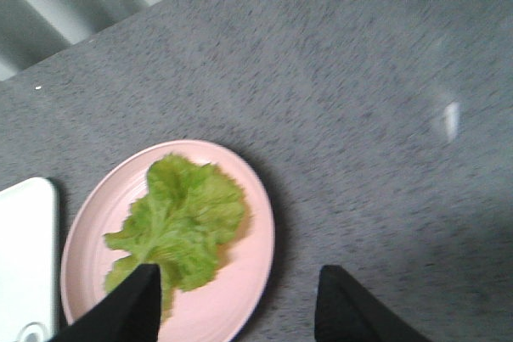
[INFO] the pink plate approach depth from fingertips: 6.8 inches
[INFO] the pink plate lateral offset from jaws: 0.8 inches left
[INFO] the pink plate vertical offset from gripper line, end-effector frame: 5.4 inches down
